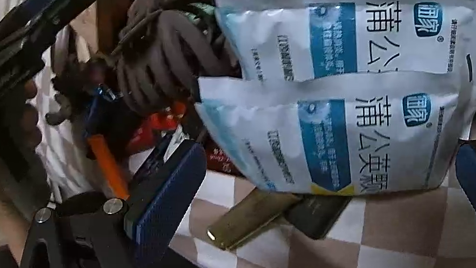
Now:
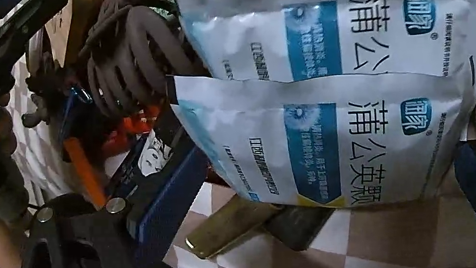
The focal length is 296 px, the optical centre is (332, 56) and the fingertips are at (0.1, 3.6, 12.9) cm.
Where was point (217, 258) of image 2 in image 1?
[237, 249]
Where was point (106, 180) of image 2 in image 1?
[130, 176]
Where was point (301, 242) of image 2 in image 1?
[319, 231]
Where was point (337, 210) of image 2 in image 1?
[353, 200]
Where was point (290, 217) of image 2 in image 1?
[309, 207]
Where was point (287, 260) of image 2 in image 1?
[304, 250]
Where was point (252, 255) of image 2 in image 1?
[270, 246]
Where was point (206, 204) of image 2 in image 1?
[228, 196]
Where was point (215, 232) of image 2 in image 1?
[234, 224]
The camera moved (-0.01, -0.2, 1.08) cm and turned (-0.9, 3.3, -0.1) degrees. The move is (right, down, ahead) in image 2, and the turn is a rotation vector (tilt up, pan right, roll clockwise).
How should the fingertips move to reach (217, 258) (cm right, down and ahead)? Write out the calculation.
In image 1: (237, 249)
Lens distortion: too large to triangulate
Estimated depth ≈ 13.0 cm
Right of the camera ≈ -6.6 cm
Down from the camera ≈ 11.6 cm
Offset = (right, down, depth) − fingertips = (-6.6, 11.6, 13.0) − (0.1, 3.6, 12.9) = (-6.7, 8.0, 0.1) cm
Between the fingers? no
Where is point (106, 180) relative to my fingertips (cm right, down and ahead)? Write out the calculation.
In image 1: (130, 176)
Lens distortion: too large to triangulate
Estimated depth ≈ 15.5 cm
Right of the camera ≈ -16.6 cm
Down from the camera ≈ 9.2 cm
Offset = (right, down, depth) − fingertips = (-16.6, 9.2, 15.5) − (0.1, 3.6, 12.9) = (-16.7, 5.6, 2.6) cm
Between the fingers? no
